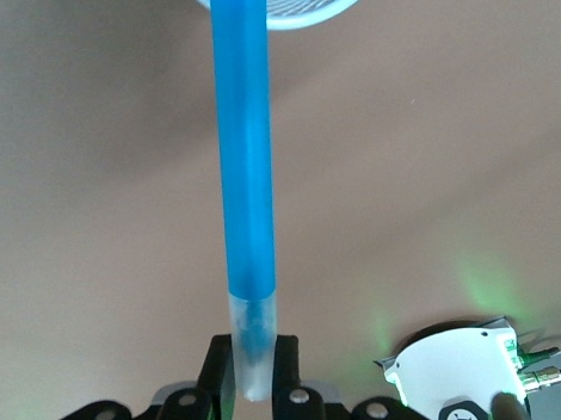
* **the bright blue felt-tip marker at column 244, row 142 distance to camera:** 121 millimeters
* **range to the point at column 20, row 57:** 279 millimeters
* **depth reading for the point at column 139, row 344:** 556 millimeters
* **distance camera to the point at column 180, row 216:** 400 millimeters
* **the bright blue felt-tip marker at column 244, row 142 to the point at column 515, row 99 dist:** 298 millimeters
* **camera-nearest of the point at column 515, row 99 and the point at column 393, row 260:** the point at column 515, row 99
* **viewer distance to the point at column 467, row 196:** 421 millimeters
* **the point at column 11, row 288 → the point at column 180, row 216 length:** 195 millimeters
